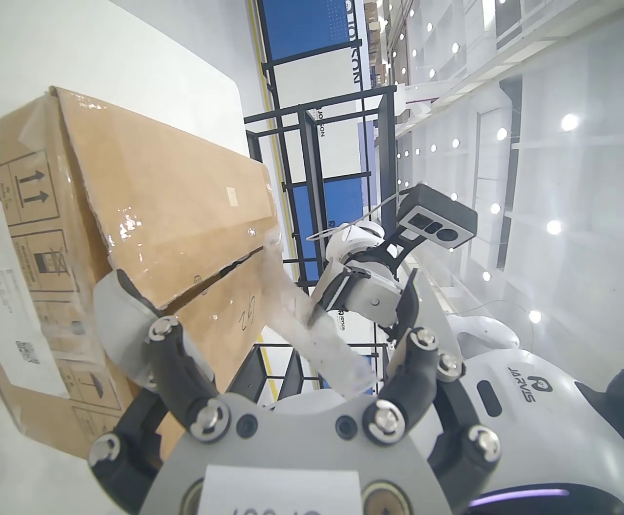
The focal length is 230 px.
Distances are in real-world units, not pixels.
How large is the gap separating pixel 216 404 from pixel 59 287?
0.413 ft

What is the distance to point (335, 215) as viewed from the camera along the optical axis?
3111mm

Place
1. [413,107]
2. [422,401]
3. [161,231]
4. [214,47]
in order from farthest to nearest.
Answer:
[413,107]
[214,47]
[161,231]
[422,401]

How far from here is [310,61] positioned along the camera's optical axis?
2583 millimetres

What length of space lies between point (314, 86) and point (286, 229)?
176.9cm

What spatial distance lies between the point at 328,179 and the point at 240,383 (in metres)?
2.48

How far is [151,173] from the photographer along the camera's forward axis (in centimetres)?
14.3

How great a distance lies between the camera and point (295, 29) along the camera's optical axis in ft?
8.05

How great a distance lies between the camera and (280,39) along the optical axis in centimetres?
252.2

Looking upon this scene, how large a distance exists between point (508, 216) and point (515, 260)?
80.0cm

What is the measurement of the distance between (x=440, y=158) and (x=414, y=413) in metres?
6.43

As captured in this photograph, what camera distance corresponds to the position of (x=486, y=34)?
330.7cm

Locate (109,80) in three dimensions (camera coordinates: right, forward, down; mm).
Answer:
(-238, 271, -229)

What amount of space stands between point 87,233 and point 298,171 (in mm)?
3180

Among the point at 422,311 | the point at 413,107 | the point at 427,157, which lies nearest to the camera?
the point at 422,311

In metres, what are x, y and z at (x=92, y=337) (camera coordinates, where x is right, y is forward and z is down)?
(-0.113, 0.122, 0.041)

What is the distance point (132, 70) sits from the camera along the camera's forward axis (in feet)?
1.00

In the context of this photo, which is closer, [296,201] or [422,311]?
[422,311]

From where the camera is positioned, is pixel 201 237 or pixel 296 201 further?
pixel 296 201

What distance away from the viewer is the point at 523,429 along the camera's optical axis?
297 millimetres

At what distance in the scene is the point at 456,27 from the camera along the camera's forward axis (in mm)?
3739

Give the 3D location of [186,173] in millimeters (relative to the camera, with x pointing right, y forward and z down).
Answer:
(-86, 176, -67)
